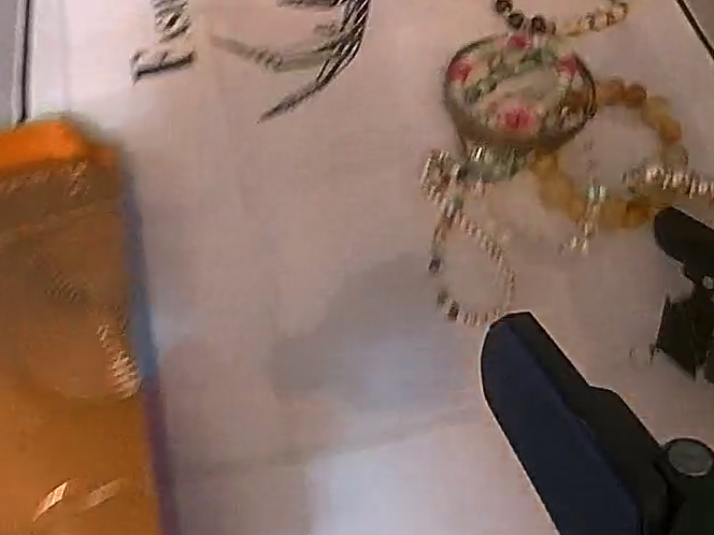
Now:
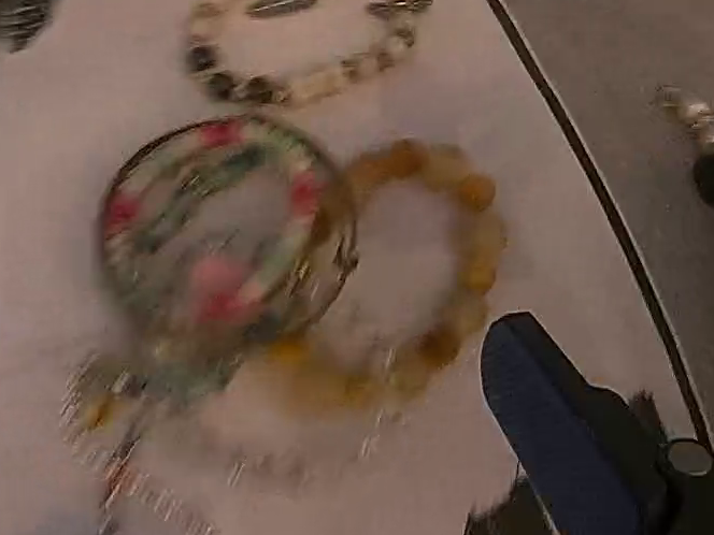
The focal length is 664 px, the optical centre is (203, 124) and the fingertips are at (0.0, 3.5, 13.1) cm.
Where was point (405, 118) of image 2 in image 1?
[622, 57]
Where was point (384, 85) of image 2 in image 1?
[610, 33]
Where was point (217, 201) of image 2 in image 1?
[512, 81]
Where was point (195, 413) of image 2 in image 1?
[496, 198]
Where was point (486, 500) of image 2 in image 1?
[678, 292]
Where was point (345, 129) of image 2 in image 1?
[587, 52]
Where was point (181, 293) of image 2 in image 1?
[494, 114]
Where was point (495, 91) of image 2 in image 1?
[679, 48]
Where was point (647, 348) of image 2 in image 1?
out of view
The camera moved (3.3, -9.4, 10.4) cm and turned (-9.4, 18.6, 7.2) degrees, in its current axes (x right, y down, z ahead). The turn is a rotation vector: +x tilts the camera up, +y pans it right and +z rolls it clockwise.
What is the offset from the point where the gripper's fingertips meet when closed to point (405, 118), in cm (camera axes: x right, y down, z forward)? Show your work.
Match in image 1: (622, 57)
Lens distortion: too large to triangulate
Depth by eye ≈ 18.5 cm
Right of the camera ≈ 5.8 cm
Down from the camera ≈ -0.2 cm
Offset = (right, down, depth) - fingertips = (5.8, -0.2, 18.5) - (0.0, 3.5, 13.1) = (5.8, -3.7, 5.4) cm
Is that point where the fingertips would close? no
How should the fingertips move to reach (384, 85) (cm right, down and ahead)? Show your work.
Match in image 1: (610, 33)
Lens distortion: too large to triangulate
Depth by eye ≈ 18.8 cm
Right of the camera ≈ 5.3 cm
Down from the camera ≈ -1.1 cm
Offset = (right, down, depth) - fingertips = (5.3, -1.1, 18.8) - (0.0, 3.5, 13.1) = (5.3, -4.6, 5.7) cm
Is that point where the fingertips would close? no
